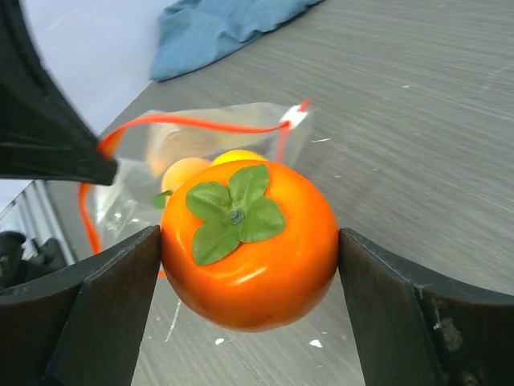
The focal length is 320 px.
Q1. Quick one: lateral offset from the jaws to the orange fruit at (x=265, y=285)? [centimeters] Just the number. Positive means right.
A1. 0.7

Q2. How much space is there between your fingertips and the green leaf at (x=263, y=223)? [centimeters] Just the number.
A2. 2.9

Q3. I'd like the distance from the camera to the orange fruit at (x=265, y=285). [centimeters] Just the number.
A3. 11.5

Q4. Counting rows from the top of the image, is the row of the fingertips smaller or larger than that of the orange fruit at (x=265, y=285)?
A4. smaller

